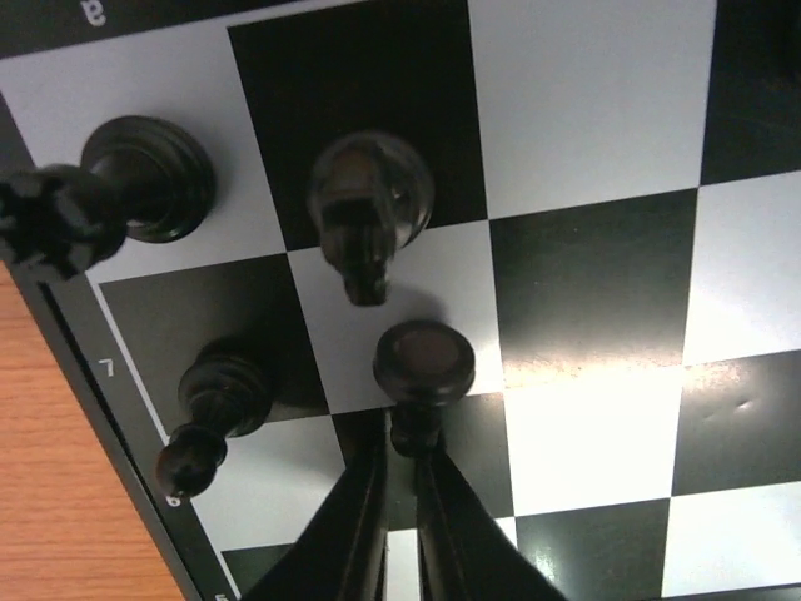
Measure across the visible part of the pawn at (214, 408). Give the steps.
Real size ≈ 2.3 cm
Edges: (157, 476), (254, 362)
Apparent size = √((254 − 157)² + (476 − 362)²) = 150 px
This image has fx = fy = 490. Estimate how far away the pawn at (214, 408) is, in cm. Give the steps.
Distance = focal length × real size / apparent size = 490 × 2.3 / 150 = 7.5 cm
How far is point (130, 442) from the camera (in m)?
0.092
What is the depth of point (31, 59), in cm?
6.5
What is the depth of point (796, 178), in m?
0.072
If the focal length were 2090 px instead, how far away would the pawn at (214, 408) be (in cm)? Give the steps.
Distance = focal length × real size / apparent size = 2090 × 2.3 / 150 = 32.0 cm
